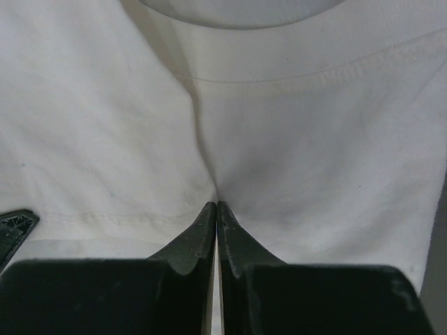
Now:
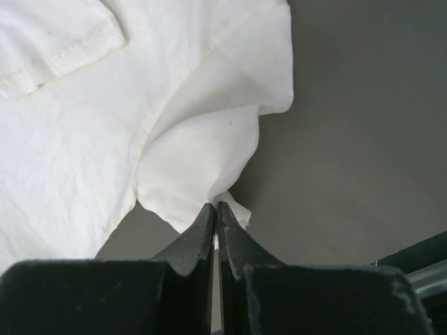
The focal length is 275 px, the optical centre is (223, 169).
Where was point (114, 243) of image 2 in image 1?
out of view
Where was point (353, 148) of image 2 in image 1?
out of view
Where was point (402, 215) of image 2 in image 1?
out of view
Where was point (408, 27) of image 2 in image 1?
out of view
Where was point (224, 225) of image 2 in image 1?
on the gripper
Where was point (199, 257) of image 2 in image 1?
on the gripper
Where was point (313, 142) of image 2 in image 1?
out of view
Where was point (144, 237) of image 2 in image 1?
out of view
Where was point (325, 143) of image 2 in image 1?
out of view
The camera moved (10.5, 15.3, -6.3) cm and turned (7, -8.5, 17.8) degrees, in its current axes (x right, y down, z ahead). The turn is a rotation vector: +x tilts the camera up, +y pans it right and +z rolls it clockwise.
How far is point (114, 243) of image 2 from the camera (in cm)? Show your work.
In image 1: out of view, so can't triangulate
Depth ≈ 33.3 cm
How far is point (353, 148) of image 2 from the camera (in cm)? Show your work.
In image 1: out of view, so can't triangulate
Depth ≈ 19.8 cm
